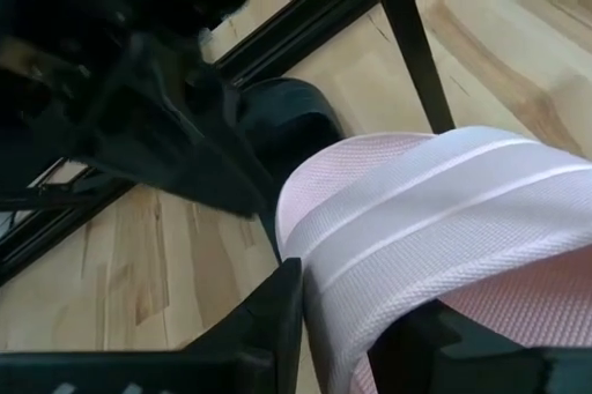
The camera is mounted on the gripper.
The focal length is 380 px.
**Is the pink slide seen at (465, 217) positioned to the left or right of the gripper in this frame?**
Pretty sure it's right.

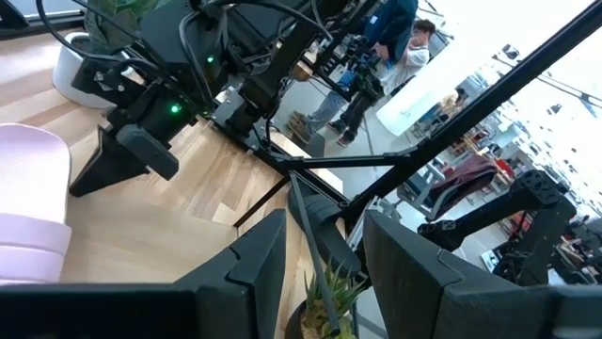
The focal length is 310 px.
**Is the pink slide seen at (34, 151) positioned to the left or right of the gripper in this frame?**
Pretty sure it's left.

